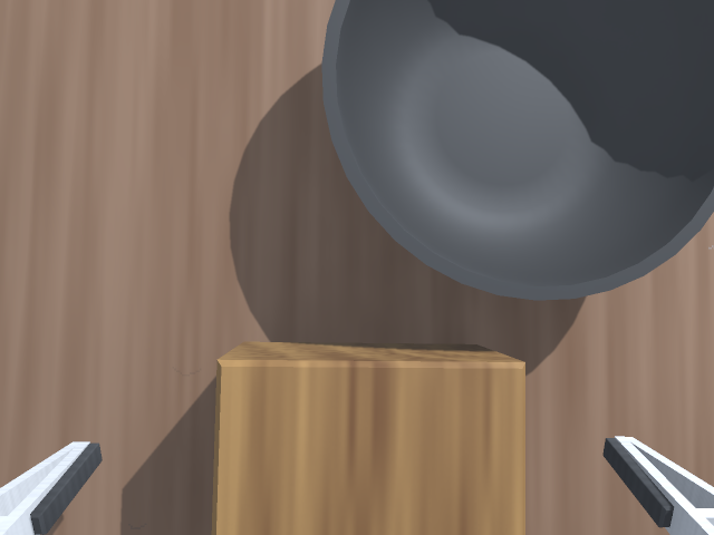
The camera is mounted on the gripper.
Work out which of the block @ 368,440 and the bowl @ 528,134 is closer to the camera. block
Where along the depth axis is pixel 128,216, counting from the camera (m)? 0.125
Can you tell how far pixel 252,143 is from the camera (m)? 0.129
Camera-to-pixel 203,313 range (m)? 0.126
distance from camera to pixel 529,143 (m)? 0.130
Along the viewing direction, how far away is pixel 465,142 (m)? 0.128
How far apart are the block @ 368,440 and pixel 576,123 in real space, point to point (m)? 0.100
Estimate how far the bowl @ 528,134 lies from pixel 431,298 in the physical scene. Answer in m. 0.051
